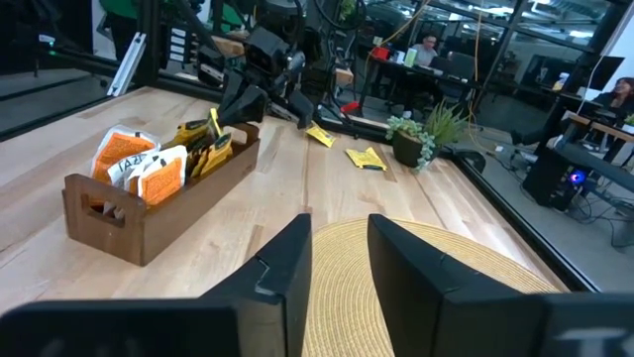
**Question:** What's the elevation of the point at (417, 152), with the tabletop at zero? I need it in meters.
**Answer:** About 0.035 m

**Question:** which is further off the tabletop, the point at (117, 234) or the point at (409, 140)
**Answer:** The point at (409, 140)

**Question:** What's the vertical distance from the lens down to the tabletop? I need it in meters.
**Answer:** About 0.225 m

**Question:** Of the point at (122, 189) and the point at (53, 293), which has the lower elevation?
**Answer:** The point at (53, 293)

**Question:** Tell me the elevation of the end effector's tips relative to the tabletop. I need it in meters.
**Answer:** About 0.163 m

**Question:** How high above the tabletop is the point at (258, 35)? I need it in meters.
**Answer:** About 0.182 m

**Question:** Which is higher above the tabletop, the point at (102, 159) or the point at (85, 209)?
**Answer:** The point at (102, 159)

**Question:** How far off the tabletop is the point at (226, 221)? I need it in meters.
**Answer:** About 0.000 m

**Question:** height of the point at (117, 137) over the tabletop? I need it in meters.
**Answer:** About 0.091 m

